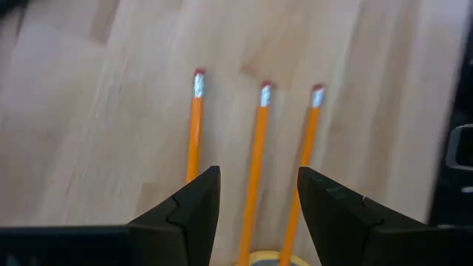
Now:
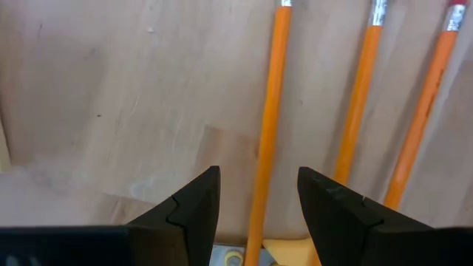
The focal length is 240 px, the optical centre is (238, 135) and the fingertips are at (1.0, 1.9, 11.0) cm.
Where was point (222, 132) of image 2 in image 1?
[156, 187]
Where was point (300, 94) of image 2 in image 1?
[215, 155]
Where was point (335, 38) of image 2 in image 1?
[237, 114]
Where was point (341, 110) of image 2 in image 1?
[247, 165]
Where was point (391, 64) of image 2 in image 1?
[280, 127]
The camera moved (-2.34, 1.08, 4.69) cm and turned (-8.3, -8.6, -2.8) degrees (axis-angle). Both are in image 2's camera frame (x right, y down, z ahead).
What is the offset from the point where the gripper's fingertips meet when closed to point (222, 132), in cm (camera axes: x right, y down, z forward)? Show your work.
Same point in image 1: (156, 187)
Lens distortion: small
Corrected for the turn = (156, 187) rotated by (8.3, 8.6, 2.8) degrees = (194, 147)
Parallax in x = 194 - 222 = -28 px
Pixels from centre = 194 - 238 = -44 px
Depth = (focal length × move right - pixels from centre × move ahead) / parallax = (240 × (-2.34) - (-44) × 4.69) / (-28) = (-561.6 - (-206.36)) / (-28) = -355.24 / (-28) = 12.7 cm
Right of the camera = (x - centre x) × depth / focal length = (222 - 238) × 12.7 / 240 = -0.8 cm
Down from the camera = (y - centre y) × depth / focal length = (132 - 135) × 12.7 / 240 = -0.2 cm
Offset = (right, down, depth) - fingertips = (-0.8, -0.2, 12.7) - (1.0, 1.9, 11.0) = (-1.8, -2.1, 1.7) cm
Is that point where the fingertips would close? no
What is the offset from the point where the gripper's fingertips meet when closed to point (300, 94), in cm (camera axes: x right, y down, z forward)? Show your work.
Same point in image 1: (215, 155)
Lens distortion: small
Corrected for the turn = (215, 155) rotated by (8.3, 8.6, 2.8) degrees = (251, 120)
Parallax in x = 251 - 300 = -49 px
Pixels from centre = 251 - 238 = 13 px
Depth = (focal length × move right - pixels from centre × move ahead) / parallax = (240 × (-2.34) - 13 × 4.69) / (-49) = (-561.6 - 60.97) / (-49) = -622.57 / (-49) = 12.7 cm
Right of the camera = (x - centre x) × depth / focal length = (300 - 238) × 12.7 / 240 = 3.3 cm
Down from the camera = (y - centre y) × depth / focal length = (94 - 135) × 12.7 / 240 = -2.2 cm
Offset = (right, down, depth) - fingertips = (3.3, -2.2, 12.7) - (1.0, 1.9, 11.0) = (2.3, -4.1, 1.7) cm
Is that point where the fingertips would close? no
